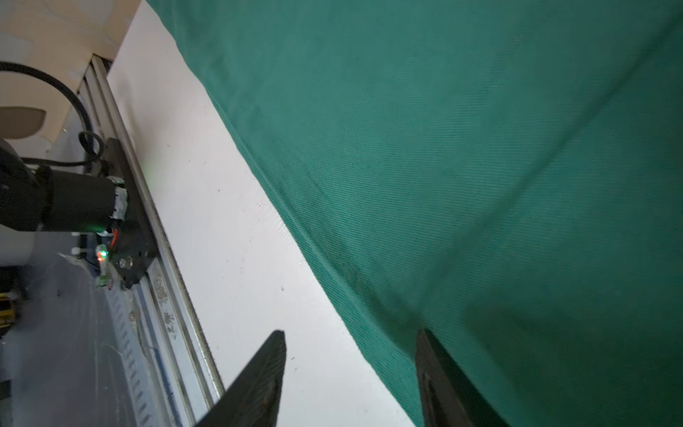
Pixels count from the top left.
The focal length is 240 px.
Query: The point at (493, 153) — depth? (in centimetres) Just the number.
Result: 12.0
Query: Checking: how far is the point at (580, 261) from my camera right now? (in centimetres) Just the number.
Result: 10.1
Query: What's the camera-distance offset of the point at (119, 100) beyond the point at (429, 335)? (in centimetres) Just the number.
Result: 27.3
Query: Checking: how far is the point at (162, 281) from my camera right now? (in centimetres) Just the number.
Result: 25.7
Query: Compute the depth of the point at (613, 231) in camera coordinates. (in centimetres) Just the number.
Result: 9.7
